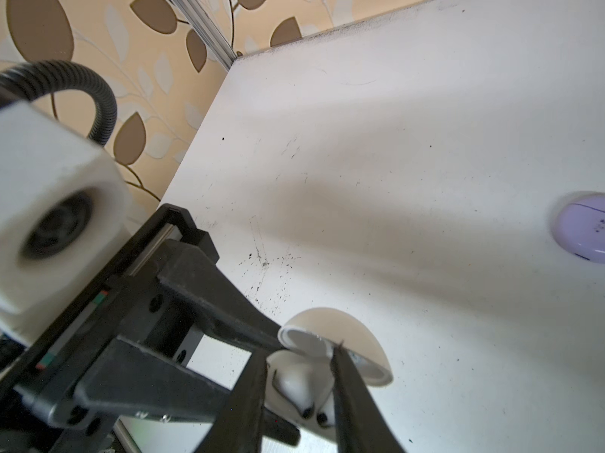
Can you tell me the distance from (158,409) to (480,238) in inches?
10.63

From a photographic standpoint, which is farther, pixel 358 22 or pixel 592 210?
pixel 358 22

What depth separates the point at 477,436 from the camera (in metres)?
0.196

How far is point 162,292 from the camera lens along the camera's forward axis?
0.386 feet

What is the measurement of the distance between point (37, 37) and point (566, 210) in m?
0.746

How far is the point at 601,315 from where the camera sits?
189mm

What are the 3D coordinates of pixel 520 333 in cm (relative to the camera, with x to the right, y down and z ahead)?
(17.2, 7.9, 20.5)

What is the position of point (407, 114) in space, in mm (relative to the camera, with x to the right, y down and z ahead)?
(137, -139, 333)

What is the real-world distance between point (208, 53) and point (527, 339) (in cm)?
80.5

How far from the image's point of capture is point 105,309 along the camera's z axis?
0.334 ft

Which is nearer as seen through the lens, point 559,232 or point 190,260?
point 190,260

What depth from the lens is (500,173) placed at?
10.04 inches

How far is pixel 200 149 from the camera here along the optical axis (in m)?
0.553

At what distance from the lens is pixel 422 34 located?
376 millimetres

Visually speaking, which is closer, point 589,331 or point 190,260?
point 190,260

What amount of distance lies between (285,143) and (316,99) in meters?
0.091

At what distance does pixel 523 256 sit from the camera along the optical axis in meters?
0.222

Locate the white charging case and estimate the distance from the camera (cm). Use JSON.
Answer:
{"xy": [362, 337], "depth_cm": 10.3}
